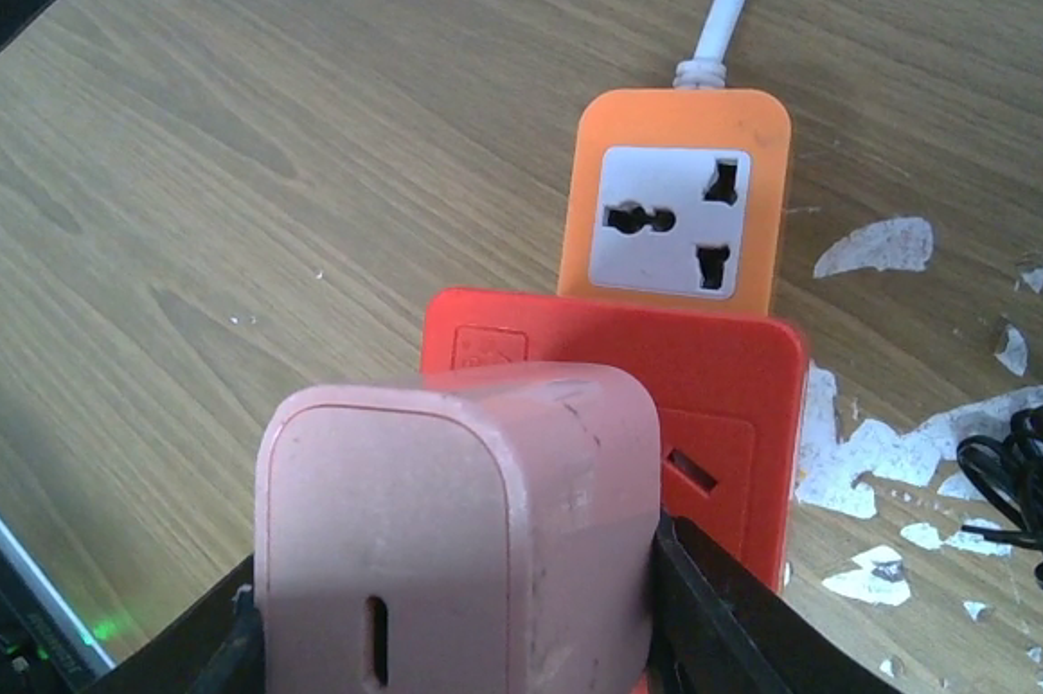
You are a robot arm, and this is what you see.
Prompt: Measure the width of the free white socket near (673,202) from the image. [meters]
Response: My estimate is 0.034 m.

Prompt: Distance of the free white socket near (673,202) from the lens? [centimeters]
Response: 16.2 cm from the camera.

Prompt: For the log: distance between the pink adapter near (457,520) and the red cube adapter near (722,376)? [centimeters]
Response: About 5.0 cm, straight-line.

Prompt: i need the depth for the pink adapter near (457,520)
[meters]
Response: The depth is 0.067 m.

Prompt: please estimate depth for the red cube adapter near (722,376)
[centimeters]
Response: Looks like 9.9 cm.

